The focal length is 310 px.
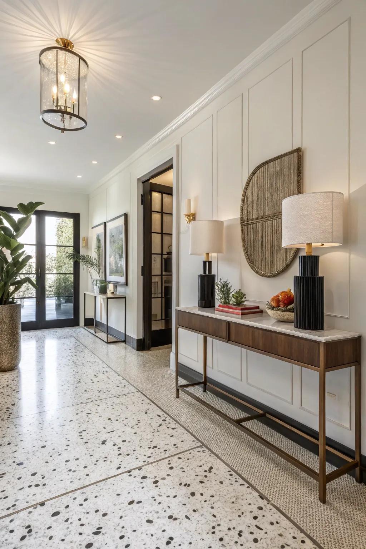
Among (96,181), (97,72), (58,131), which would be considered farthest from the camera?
(96,181)

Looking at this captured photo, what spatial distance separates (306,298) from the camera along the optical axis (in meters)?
1.76

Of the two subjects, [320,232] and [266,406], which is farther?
[266,406]

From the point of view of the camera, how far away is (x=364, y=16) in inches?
69.1

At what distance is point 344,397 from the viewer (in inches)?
73.6

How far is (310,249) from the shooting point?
180 cm

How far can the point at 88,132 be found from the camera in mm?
3824

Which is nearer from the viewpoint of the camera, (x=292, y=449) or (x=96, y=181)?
(x=292, y=449)

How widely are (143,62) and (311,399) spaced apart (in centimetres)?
284

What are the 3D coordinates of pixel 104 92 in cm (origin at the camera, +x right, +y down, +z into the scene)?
(-74, -172, 296)

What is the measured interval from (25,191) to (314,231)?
609 centimetres

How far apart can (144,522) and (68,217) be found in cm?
604

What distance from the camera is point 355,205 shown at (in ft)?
5.94

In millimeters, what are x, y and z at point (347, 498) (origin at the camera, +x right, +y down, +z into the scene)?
(861, 1168, 1642)

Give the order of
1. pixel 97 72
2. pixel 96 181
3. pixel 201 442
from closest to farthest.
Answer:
pixel 201 442
pixel 97 72
pixel 96 181

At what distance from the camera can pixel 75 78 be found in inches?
90.0

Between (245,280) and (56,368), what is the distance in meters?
2.58

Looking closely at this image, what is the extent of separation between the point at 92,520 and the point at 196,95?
3350mm

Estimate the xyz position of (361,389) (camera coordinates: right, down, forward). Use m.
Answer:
(1.00, 0.65, 1.77)

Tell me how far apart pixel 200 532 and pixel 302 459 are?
33.3 inches

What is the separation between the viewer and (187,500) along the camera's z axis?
1629 mm

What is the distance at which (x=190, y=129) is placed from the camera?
133 inches
